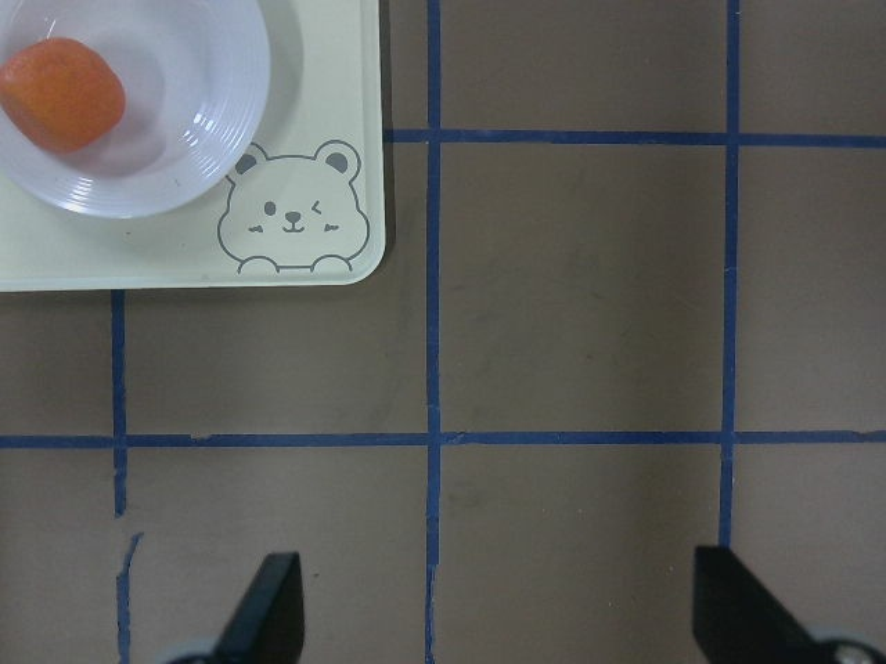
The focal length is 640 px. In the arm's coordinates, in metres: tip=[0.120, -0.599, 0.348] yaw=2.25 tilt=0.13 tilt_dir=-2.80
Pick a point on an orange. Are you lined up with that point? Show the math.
Orange: at (62, 96)
Where the gripper would land: (445, 408)
Gap right in the picture ≈ -0.253 m
Gap up in the picture ≈ 0.226 m
Picture right, in the arm's axes = (cos(yaw), sin(yaw)) = (cos(2.25), sin(2.25)) = (-0.628, 0.778)
Picture up, in the arm's axes = (-sin(yaw), cos(yaw)) = (-0.778, -0.628)
Move = gap right · picture right + gap up · picture up = -0.253 · (-0.628, 0.778) + 0.226 · (-0.778, -0.628) = (-0.017, -0.339) m
Target = tip + move = (0.120, -0.599) + (-0.017, -0.339) = (0.103, -0.938) m
Length of the move = √((-0.017)² + (-0.339)²) = 0.339 m
Lined up (within 0.02 m)? 0.339 ≥ 0.02, so no
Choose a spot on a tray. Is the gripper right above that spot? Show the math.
Tray: at (306, 183)
Where the gripper would land: (445, 408)
Gap right in the picture ≈ -0.103 m
Gap up in the picture ≈ 0.180 m
Picture right, in the arm's axes = (cos(yaw), sin(yaw)) = (cos(2.25), sin(2.25)) = (-0.628, 0.778)
Picture up, in the arm's axes = (-sin(yaw), cos(yaw)) = (-0.778, -0.628)
Move = gap right · picture right + gap up · picture up = -0.103 · (-0.628, 0.778) + 0.180 · (-0.778, -0.628) = (-0.075, -0.193) m
Target = tip + move = (0.120, -0.599) + (-0.075, -0.193) = (0.045, -0.792) m
Length of the move = √((-0.075)² + (-0.193)²) = 0.207 m
Lined up (within 0.02 m)? 0.207 ≥ 0.02, so no
